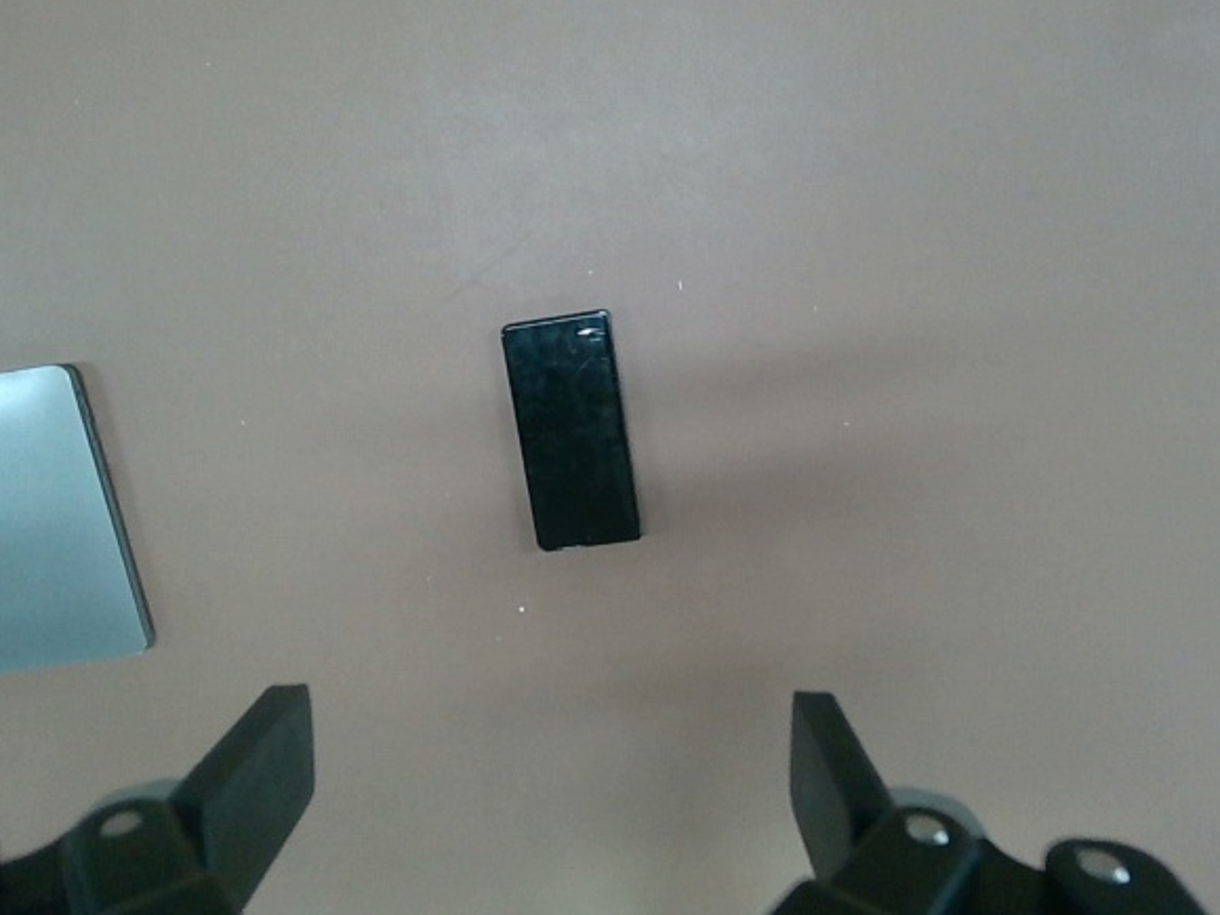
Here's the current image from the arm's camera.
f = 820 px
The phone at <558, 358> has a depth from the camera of 53.7cm.
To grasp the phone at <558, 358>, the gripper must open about 6.9cm.
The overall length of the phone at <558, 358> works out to 15.7cm.
